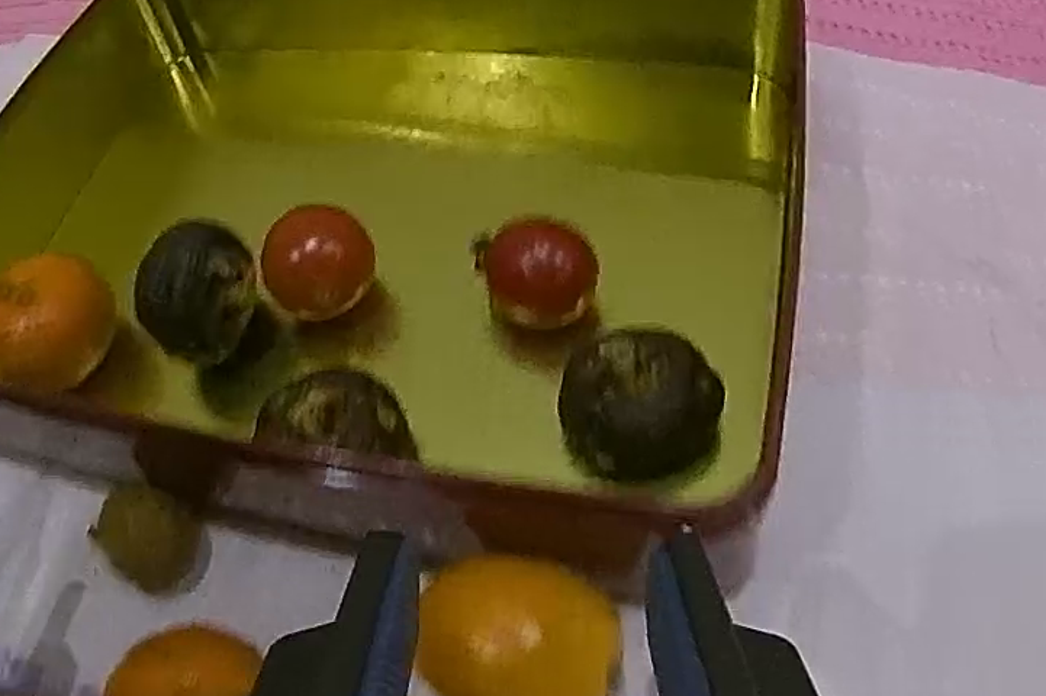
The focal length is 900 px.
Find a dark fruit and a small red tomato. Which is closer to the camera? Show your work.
Dark fruit: at (636, 389), depth: about 19.3 cm
Small red tomato: at (314, 253), depth: about 22.4 cm
Comparison: 19.3 < 22.4
Closer to the camera: dark fruit
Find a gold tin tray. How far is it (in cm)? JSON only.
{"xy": [443, 89], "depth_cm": 29.1}
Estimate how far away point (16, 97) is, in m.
0.246
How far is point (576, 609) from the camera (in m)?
0.160
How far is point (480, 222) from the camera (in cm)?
25.6
